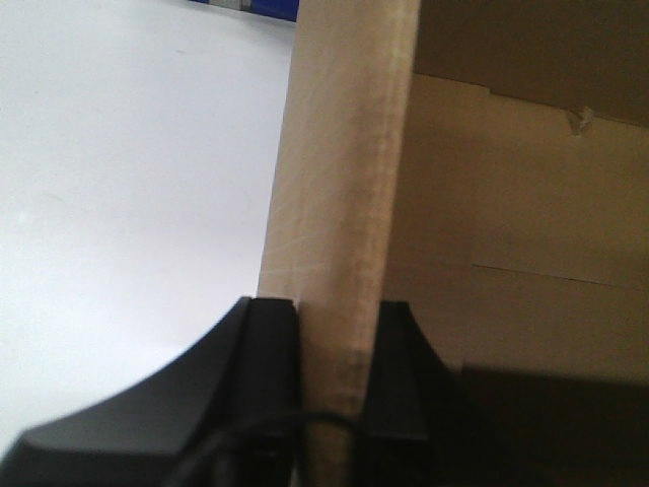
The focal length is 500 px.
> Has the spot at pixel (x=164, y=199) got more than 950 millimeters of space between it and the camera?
no
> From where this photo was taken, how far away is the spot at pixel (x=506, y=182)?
379 millimeters
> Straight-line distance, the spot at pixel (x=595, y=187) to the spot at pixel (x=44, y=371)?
457 millimeters
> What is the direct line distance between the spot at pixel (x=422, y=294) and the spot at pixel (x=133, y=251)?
261 millimeters
